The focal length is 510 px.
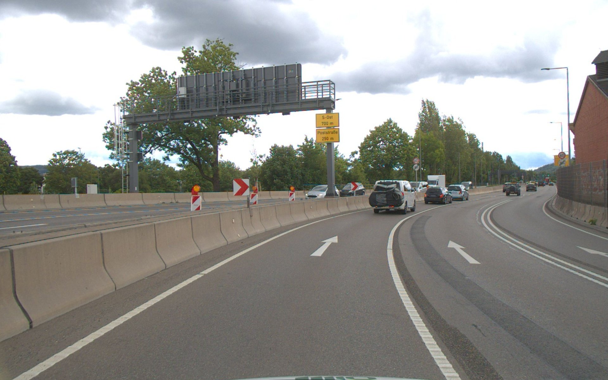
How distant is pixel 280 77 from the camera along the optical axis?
107ft

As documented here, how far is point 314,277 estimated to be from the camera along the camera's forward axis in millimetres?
8783

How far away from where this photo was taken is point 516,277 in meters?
9.49

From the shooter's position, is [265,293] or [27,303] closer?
[27,303]

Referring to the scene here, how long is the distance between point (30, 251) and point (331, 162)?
210 ft

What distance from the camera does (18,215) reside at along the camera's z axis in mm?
23002

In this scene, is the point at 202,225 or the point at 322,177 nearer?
the point at 202,225

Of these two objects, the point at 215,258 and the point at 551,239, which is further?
the point at 551,239

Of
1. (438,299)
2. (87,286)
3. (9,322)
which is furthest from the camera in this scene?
(438,299)

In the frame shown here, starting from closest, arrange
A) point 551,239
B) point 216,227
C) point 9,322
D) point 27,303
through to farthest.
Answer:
point 9,322 < point 27,303 < point 216,227 < point 551,239

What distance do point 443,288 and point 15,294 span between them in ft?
19.5

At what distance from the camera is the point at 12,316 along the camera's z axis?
16.7 ft

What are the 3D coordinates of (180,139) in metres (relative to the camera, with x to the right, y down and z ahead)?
(-12.88, -4.50, 51.28)

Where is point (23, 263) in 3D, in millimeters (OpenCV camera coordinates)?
(-3050, 783, 5468)

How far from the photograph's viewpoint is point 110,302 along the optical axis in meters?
6.74

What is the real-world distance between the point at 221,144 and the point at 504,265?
154ft

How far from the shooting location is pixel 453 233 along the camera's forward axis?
720 inches

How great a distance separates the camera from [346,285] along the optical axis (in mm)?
8259

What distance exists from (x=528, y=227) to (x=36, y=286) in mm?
19759

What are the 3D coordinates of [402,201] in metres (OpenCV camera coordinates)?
(5.12, 0.75, 27.83)

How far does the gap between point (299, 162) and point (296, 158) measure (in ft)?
3.27

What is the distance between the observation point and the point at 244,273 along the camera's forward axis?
9194 mm

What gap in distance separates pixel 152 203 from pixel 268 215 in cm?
1927
